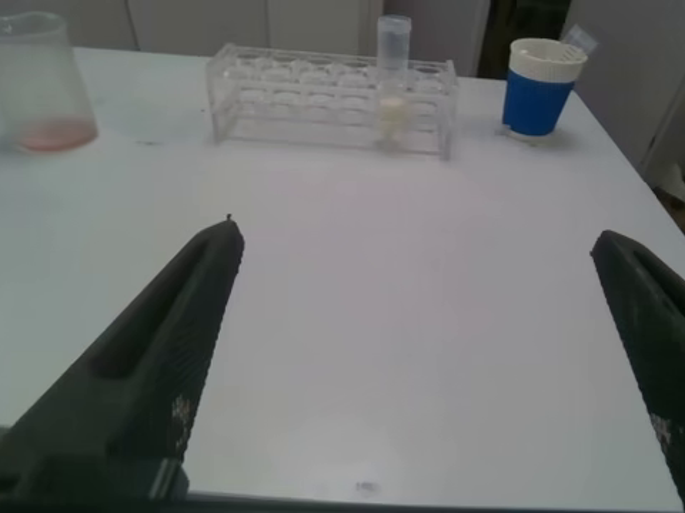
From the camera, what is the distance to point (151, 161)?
449 millimetres

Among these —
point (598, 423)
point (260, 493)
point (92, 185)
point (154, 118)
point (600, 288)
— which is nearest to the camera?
point (260, 493)

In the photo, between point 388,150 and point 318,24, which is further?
point 318,24

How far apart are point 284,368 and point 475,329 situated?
0.12m

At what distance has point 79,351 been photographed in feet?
0.92

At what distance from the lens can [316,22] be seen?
45.46 inches

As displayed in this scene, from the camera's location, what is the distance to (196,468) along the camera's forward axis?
0.750 feet

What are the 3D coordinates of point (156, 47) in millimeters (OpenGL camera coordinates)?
(-546, 616, -1412)

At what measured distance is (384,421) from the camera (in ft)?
0.81

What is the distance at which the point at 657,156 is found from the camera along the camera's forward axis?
1.49 meters

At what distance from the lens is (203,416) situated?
9.82 inches

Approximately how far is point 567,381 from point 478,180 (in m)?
0.23

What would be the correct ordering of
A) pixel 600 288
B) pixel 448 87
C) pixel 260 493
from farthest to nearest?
pixel 448 87 → pixel 600 288 → pixel 260 493

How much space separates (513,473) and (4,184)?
0.45m

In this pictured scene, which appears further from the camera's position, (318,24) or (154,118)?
(318,24)

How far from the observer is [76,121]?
1.506 feet

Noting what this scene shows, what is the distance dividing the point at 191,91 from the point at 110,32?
1025 mm

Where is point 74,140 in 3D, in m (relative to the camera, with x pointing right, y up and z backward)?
(-0.255, 0.111, -0.463)

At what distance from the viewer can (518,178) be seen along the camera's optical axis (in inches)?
17.29

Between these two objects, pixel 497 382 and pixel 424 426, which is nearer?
pixel 424 426

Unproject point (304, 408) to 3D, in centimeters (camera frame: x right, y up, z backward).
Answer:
(-2.0, -8.3, -25.3)

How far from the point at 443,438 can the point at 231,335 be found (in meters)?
0.14
